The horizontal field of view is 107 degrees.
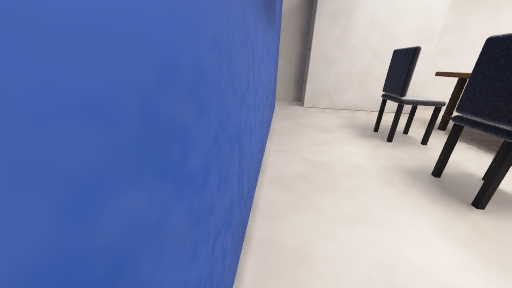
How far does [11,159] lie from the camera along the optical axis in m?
0.088

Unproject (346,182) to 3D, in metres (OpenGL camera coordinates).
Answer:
(0.655, -0.278, -1.394)

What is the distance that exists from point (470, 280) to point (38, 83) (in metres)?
1.313

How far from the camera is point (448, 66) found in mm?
3743

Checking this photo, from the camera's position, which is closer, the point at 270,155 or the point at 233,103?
the point at 233,103

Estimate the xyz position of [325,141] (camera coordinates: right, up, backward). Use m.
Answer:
(0.771, 0.028, -2.138)

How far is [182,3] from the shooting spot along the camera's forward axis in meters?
0.215

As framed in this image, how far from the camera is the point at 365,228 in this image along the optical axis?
1001mm

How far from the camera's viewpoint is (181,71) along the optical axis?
226mm

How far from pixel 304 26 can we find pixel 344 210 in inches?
151.77

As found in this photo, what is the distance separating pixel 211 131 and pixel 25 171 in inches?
10.05

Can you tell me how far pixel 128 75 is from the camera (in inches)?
5.88

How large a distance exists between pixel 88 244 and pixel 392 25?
430.3 cm

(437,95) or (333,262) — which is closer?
(333,262)

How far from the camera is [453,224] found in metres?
1.050

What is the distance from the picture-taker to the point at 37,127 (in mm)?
96

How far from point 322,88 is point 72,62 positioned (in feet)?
12.868

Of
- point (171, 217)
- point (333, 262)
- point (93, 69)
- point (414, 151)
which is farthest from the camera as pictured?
point (414, 151)

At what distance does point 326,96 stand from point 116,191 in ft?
12.949

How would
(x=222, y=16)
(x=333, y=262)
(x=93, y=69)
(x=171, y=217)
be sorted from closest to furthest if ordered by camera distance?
(x=93, y=69), (x=171, y=217), (x=222, y=16), (x=333, y=262)

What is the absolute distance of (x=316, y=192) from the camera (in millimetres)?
1271

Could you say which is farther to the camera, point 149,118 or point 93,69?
point 149,118

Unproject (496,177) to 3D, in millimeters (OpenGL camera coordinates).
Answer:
(1353, -188, -1084)
